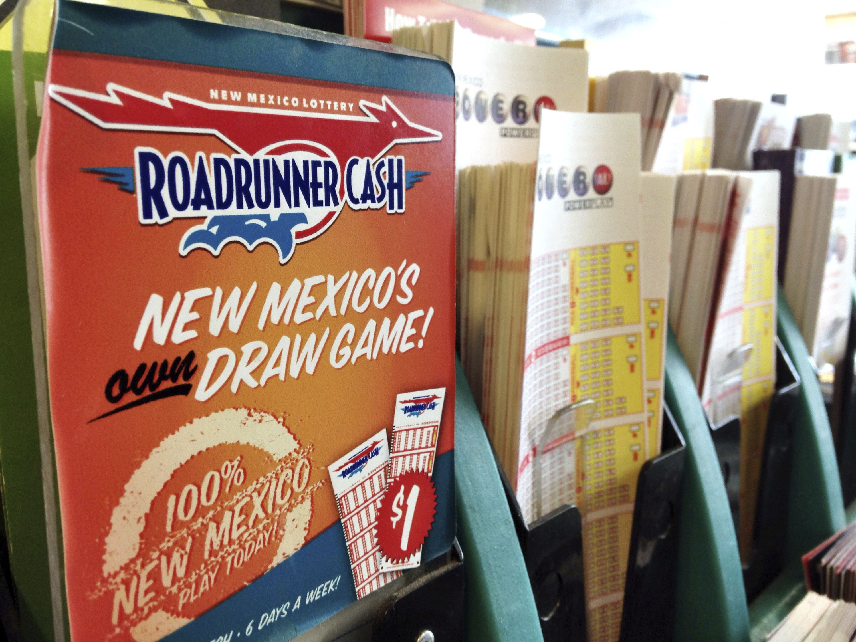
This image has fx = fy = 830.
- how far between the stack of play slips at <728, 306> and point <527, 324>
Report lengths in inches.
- 5.8 inches
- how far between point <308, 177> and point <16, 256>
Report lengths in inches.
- 2.5 inches
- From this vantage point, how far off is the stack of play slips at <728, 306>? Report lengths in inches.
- 14.3 inches
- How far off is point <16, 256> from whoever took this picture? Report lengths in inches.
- 6.8 inches
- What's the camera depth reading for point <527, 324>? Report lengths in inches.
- 10.0 inches
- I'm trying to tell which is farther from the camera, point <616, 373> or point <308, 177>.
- Point <616, 373>
